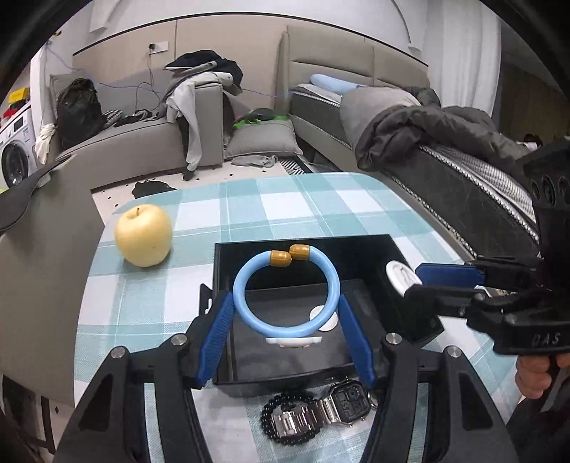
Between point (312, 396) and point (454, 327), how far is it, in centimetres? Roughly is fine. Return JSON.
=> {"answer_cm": 21}
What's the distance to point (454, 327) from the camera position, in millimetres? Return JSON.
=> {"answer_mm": 207}
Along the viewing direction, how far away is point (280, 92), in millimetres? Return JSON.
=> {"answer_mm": 1475}
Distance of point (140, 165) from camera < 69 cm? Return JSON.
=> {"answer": false}
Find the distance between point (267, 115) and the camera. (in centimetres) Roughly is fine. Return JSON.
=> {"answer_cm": 139}
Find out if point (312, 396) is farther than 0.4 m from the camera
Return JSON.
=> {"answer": false}
